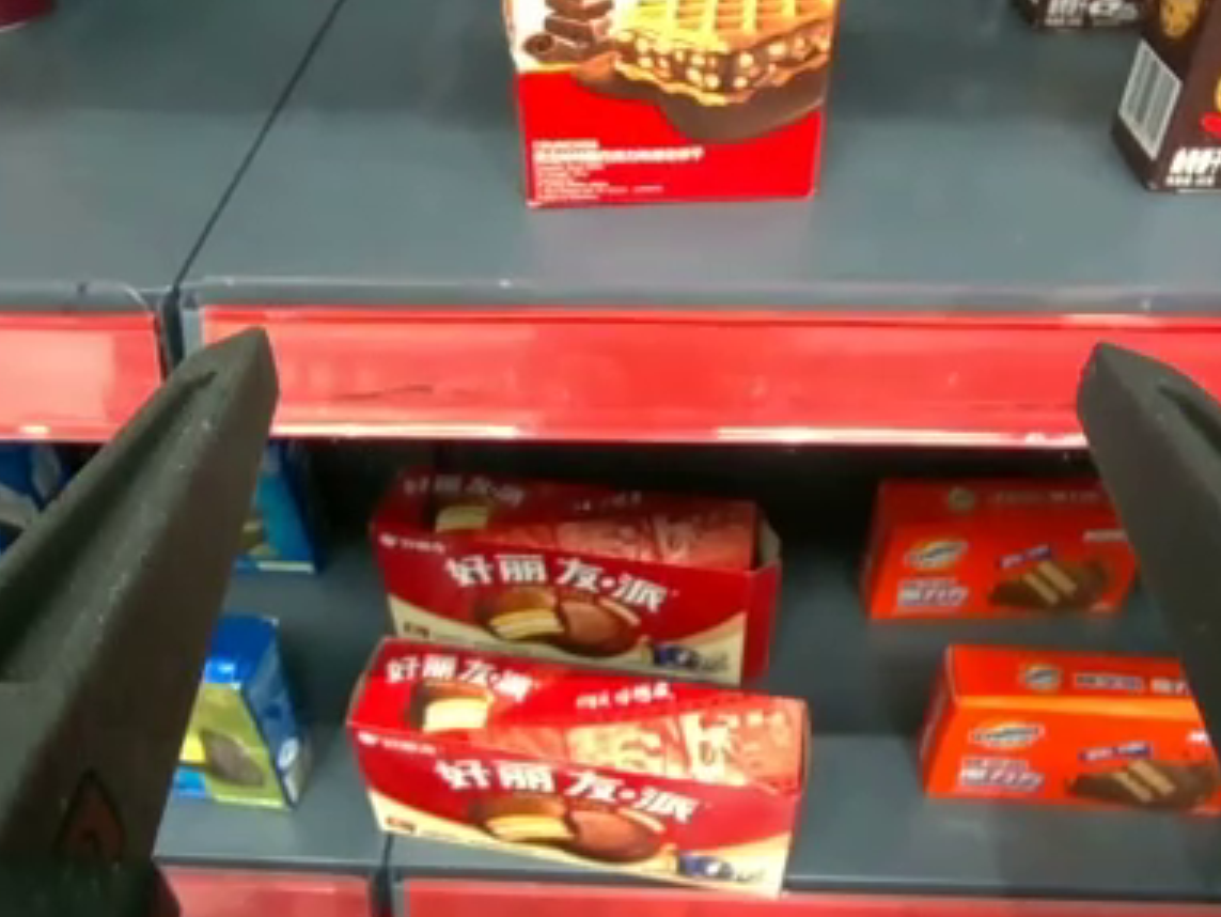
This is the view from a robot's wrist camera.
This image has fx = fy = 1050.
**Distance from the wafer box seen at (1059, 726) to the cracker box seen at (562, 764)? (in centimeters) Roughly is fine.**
~28 cm

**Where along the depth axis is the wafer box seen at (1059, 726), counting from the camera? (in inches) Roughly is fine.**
~23 in

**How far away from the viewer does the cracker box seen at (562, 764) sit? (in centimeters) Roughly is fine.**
~55 cm

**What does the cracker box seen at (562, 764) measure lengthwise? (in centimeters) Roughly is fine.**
~24 cm

